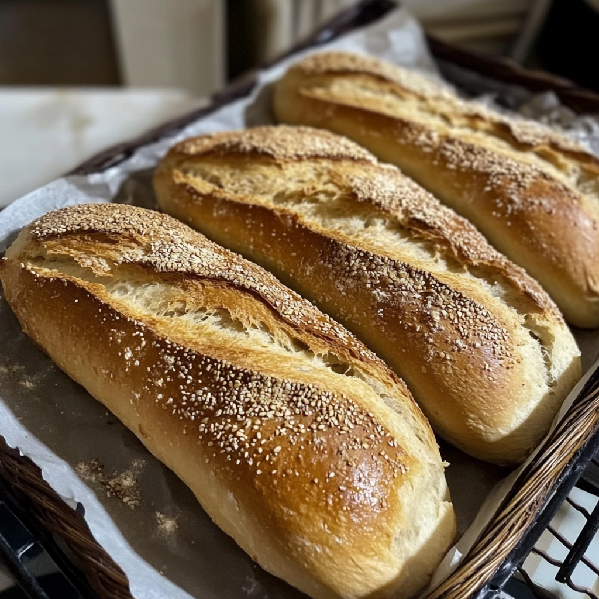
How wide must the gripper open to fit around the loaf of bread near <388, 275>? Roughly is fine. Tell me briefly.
It measures about 8 centimetres.
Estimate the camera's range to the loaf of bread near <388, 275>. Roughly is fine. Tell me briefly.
Roughly 50 centimetres from the viewpoint.
